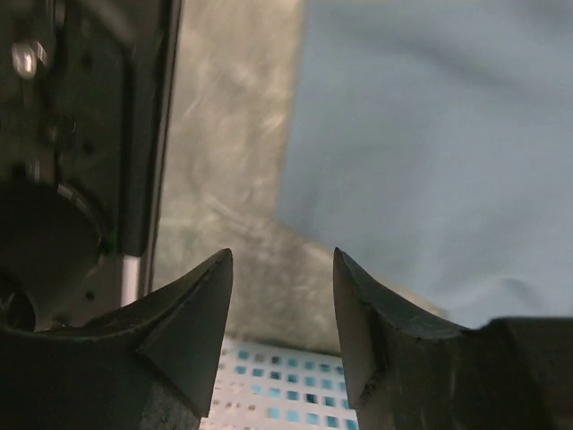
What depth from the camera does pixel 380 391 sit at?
65 millimetres

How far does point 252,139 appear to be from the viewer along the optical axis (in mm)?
171

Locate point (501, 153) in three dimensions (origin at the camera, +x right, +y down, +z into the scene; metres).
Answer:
(0.100, -0.028, 0.167)

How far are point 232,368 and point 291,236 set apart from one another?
88mm

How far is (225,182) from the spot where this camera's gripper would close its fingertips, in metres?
0.057

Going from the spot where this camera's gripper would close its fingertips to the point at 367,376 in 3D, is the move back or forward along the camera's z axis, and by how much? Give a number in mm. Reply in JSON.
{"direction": "back", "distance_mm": 75}

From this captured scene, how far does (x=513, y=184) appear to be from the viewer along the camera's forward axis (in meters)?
0.175

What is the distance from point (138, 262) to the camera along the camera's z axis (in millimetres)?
215

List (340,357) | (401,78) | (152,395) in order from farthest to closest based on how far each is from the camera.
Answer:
1. (340,357)
2. (401,78)
3. (152,395)

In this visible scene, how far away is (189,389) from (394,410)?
5.3cm

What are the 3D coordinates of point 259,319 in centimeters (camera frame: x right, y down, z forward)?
(-2.3, 7.1, 23.5)

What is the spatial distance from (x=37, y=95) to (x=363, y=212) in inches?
6.53

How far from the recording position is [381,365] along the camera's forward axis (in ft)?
0.204

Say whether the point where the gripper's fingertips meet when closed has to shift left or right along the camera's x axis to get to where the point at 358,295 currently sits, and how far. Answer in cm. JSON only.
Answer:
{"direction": "right", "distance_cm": 2.3}

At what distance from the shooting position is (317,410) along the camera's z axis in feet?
0.626

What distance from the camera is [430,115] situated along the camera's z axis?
16.0 centimetres

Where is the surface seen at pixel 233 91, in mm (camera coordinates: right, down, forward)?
(-27, -55, 160)

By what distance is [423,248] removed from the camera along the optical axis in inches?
7.79

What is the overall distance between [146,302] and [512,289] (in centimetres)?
20.9

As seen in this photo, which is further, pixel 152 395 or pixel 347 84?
pixel 347 84

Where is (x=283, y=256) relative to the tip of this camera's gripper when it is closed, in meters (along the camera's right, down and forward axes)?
(-0.001, 0.007, 0.057)

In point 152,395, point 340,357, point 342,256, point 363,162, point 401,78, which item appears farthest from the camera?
point 340,357

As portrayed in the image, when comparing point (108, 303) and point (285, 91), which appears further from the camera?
point (108, 303)

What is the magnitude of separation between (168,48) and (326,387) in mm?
197

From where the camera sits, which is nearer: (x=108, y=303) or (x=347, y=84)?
(x=347, y=84)

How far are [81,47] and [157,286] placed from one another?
0.141 m

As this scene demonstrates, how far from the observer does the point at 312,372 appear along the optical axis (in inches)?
8.56
